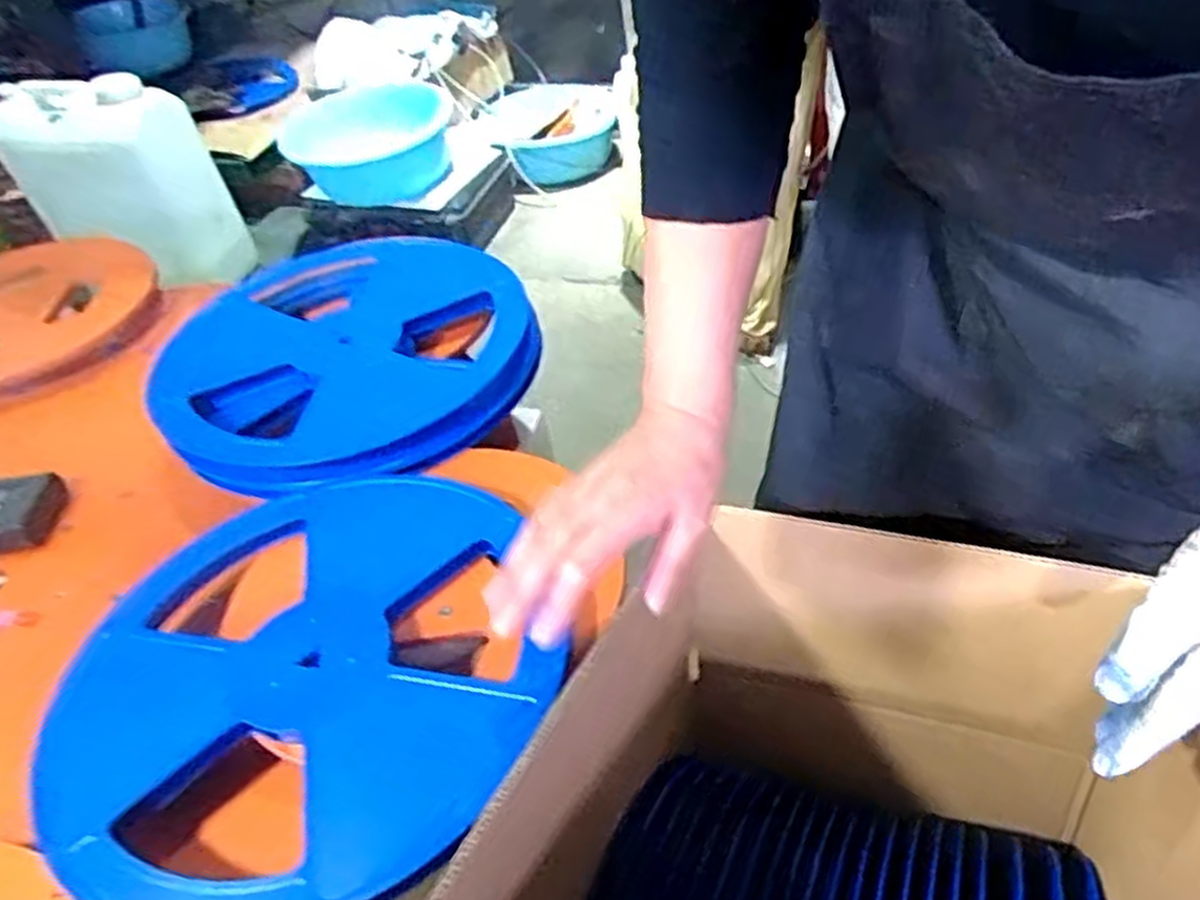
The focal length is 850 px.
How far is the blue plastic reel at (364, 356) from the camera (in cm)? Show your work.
Endpoints: (144, 400), (538, 329)
Actual span ≈ 36.6 cm
Span in pixels = √((538 − 144)² + (400 − 329)²) = 400 px
Depth = focal length × actual span / span in pixels = 850 × 36.6 / 400 = 77.8 cm
